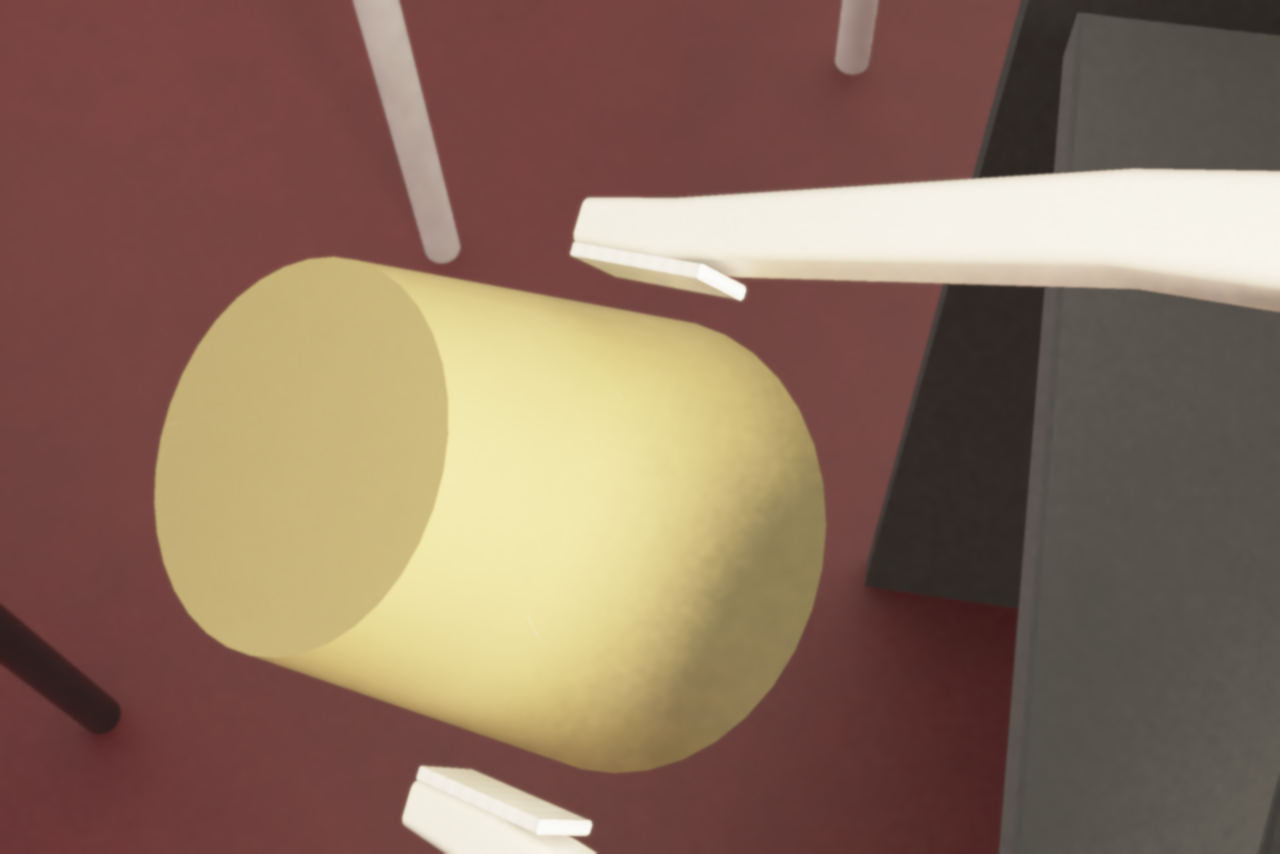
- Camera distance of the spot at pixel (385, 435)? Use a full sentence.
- The picture puts the spot at pixel (385, 435) at a depth of 21.8 cm.
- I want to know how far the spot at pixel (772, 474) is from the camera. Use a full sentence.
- The distance from the camera to the spot at pixel (772, 474) is 26.0 cm.
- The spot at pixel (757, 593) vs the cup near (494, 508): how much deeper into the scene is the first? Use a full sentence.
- How much farther the spot at pixel (757, 593) is than the cup near (494, 508) from the camera: 3.8 cm.
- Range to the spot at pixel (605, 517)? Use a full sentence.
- In camera coordinates, the spot at pixel (605, 517) has a depth of 23.2 cm.
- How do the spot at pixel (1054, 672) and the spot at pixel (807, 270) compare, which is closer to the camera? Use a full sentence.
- Of the spot at pixel (1054, 672) and the spot at pixel (807, 270), the lower depth value goes to the spot at pixel (807, 270).
